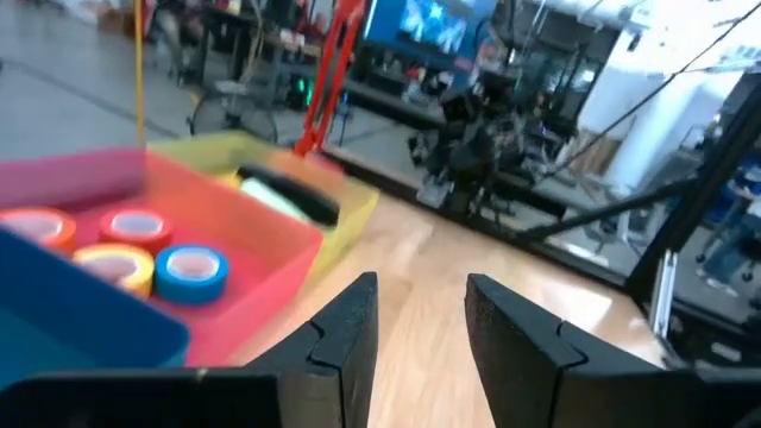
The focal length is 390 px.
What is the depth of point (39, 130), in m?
2.478
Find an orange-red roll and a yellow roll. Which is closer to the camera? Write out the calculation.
Orange-red roll: pixel (136, 227), depth ≈ 37.7 cm
Yellow roll: pixel (117, 262), depth ≈ 32.4 cm
Depths: 32.4 < 37.7
Closer: yellow roll
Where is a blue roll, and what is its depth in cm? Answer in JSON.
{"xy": [192, 265], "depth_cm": 35.7}
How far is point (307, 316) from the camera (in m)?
0.377
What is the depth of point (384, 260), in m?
0.529
